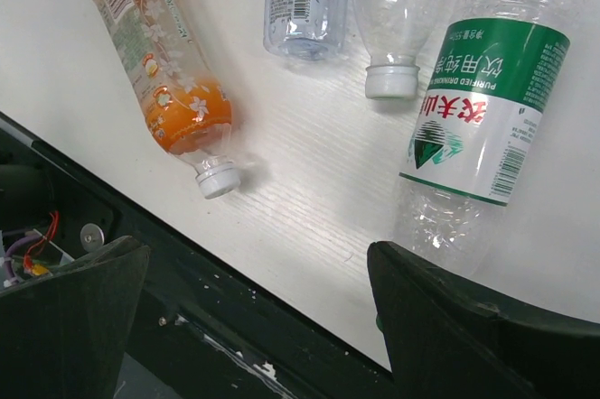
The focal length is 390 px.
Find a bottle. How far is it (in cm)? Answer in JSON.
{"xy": [178, 88], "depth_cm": 27.0}
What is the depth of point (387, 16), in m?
0.254
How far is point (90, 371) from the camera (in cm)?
10.3
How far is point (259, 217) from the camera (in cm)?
32.1
